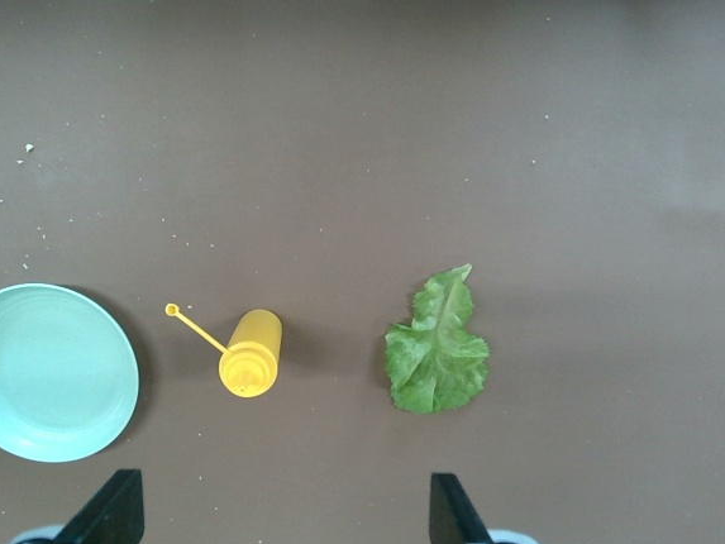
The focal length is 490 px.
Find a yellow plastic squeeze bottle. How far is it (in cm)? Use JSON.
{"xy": [248, 363], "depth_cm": 38.3}
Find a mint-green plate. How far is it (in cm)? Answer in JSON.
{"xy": [43, 366], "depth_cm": 53.4}
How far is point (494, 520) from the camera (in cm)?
58.1
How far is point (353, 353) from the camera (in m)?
0.541
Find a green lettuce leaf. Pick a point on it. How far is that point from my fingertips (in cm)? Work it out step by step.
Where the fingertips would meet: at (290, 483), depth ≈ 16.4 cm
Green lettuce leaf: at (437, 367), depth ≈ 53.5 cm
Forward = object depth - fingertip depth = 53.5 - 16.4 = 37.1 cm
Right of the fingertips ≈ 13.5 cm
Down from the fingertips ≈ 0.8 cm
Total distance = √(forward² + right² + down²) = √(37.1² + 13.5² + 0.8²) = 39.5 cm
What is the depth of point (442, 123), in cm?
49.8
